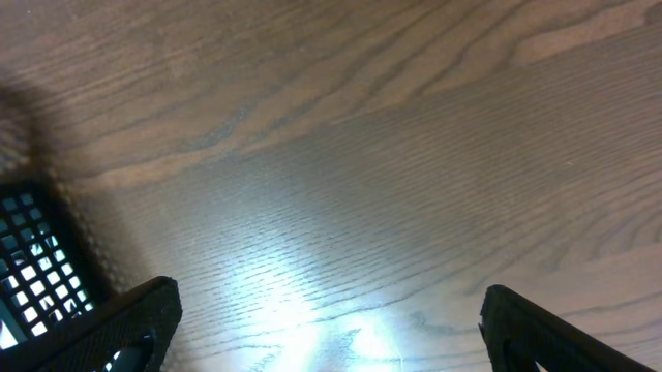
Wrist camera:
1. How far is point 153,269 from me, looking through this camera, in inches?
Roughly 11.4 in.
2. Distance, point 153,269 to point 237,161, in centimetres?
~12.3 cm
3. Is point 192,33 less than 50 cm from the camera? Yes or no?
Yes
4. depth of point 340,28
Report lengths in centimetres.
About 24.8 cm from the camera.
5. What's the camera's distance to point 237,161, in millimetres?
270 mm or so.
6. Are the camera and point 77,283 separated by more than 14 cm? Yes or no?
Yes
